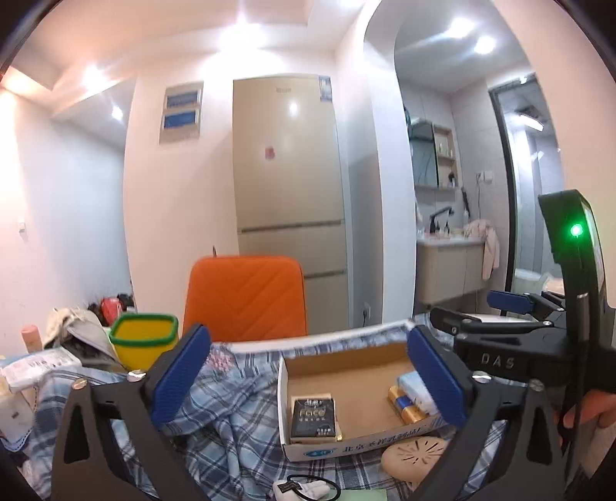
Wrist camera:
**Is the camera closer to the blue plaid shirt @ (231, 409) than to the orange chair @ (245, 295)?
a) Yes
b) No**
a) Yes

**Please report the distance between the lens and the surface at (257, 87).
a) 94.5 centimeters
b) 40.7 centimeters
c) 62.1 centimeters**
a) 94.5 centimeters

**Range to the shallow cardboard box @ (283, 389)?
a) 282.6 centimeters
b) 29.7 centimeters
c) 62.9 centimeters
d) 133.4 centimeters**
b) 29.7 centimeters

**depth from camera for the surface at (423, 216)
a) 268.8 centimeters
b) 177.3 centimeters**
b) 177.3 centimeters

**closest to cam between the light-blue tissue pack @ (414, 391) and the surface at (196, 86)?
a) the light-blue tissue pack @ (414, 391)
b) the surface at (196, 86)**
a) the light-blue tissue pack @ (414, 391)

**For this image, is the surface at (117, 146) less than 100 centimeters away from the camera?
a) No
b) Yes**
a) No

